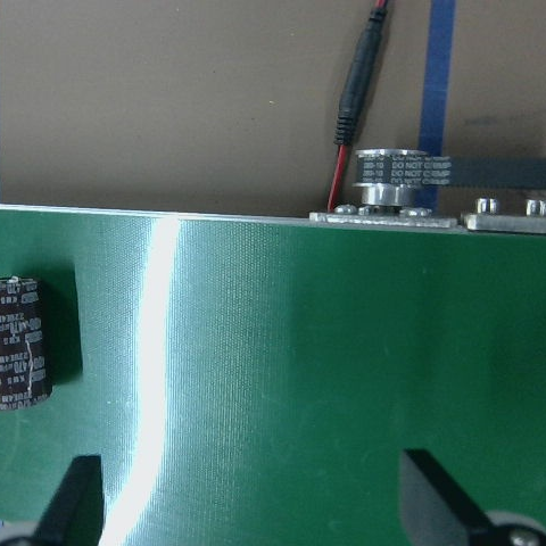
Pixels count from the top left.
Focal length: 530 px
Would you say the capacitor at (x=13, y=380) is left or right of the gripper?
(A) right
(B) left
(B) left
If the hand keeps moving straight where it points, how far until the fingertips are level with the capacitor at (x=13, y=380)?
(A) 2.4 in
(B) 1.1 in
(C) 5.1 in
(A) 2.4 in
